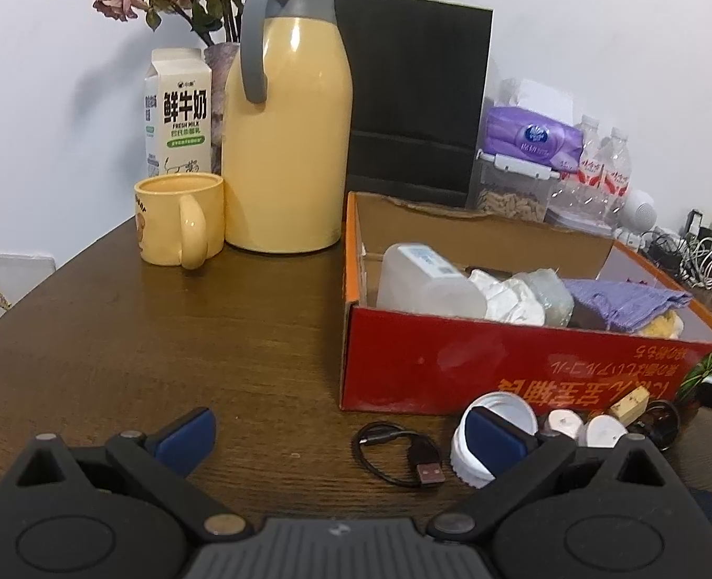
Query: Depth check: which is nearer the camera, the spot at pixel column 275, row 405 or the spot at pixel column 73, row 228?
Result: the spot at pixel column 275, row 405
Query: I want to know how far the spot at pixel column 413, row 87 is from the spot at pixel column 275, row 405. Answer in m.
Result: 0.430 metres
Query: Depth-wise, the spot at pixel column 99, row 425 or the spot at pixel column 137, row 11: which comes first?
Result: the spot at pixel column 99, row 425
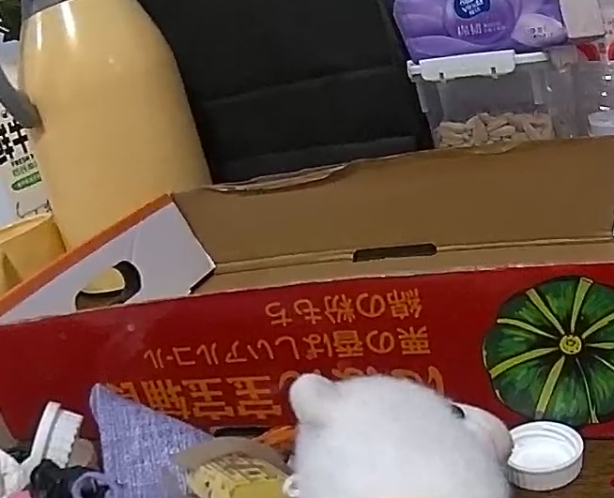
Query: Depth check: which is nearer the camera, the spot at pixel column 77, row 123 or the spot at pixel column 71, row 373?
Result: the spot at pixel column 71, row 373
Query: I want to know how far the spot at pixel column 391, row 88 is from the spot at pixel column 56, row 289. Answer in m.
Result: 0.322 metres
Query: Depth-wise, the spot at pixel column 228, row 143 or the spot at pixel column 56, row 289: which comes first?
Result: the spot at pixel column 56, row 289
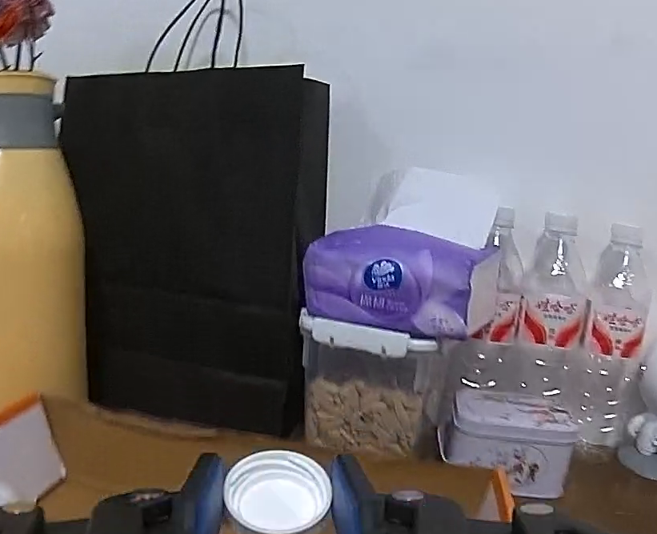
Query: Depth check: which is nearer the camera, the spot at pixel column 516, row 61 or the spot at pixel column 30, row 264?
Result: the spot at pixel column 30, row 264
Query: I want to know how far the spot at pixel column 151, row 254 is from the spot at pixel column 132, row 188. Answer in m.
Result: 0.065 metres
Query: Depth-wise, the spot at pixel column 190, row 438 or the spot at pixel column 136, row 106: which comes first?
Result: the spot at pixel column 190, row 438
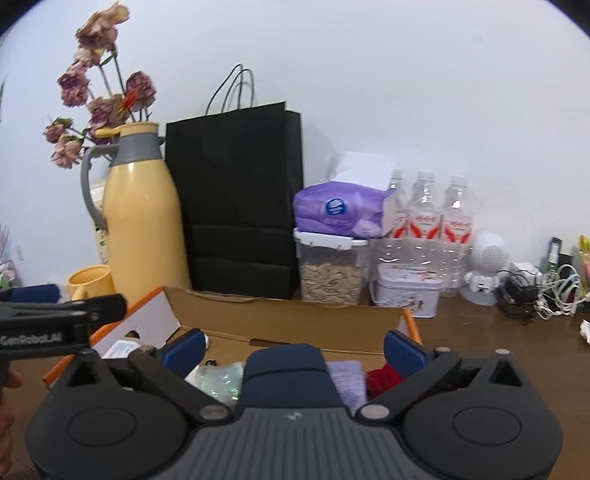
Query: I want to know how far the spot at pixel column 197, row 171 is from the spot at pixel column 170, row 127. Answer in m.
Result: 0.113 metres
